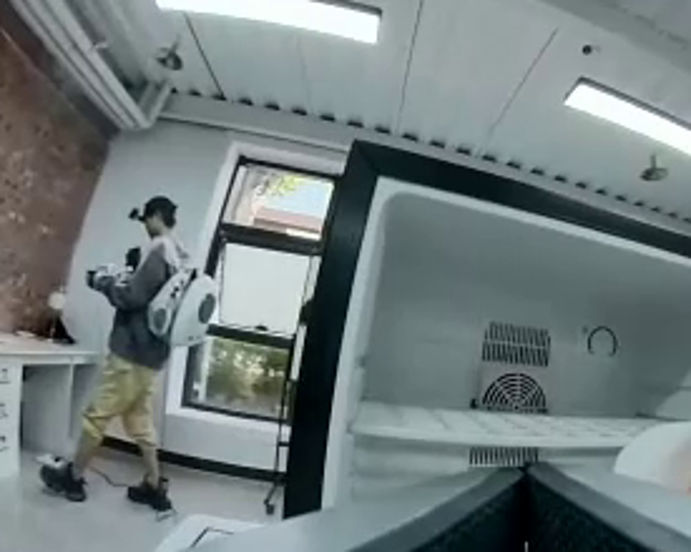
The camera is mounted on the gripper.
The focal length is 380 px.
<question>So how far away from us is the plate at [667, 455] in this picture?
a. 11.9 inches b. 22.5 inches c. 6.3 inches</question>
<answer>c</answer>
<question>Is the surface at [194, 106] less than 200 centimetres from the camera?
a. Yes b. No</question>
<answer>b</answer>
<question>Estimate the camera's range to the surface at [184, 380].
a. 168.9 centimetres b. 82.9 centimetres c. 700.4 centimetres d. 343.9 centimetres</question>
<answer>d</answer>
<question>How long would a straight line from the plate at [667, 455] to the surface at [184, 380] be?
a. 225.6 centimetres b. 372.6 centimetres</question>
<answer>b</answer>
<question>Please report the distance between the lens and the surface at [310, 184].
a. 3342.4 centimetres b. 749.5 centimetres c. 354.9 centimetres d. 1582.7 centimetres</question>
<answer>c</answer>
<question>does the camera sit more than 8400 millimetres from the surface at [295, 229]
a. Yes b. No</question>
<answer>b</answer>
